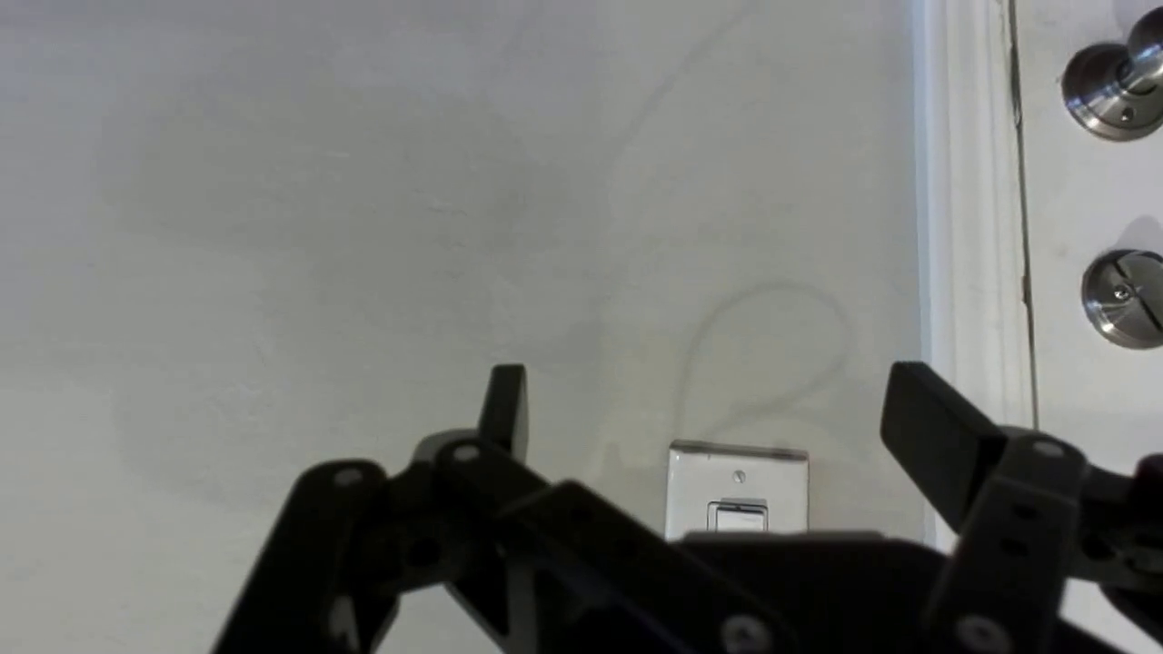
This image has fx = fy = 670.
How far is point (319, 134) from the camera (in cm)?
43.1
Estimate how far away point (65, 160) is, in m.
0.425
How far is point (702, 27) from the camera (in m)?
0.446
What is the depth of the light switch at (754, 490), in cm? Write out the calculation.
Real size ≈ 8.1 cm
Edges: (666, 489), (808, 492)
Size in the image = √((808 − 666)² + (492 − 489)²) = 142 px
Depth = focal length × real size ÷ size in the image = 670 × 8.1 ÷ 142 = 38.2 cm
